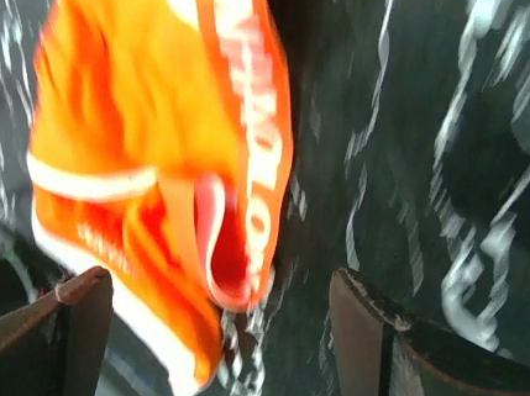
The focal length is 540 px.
Distance, please: fingertips to the bright orange cloth garment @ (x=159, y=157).
approx. 11.8 cm
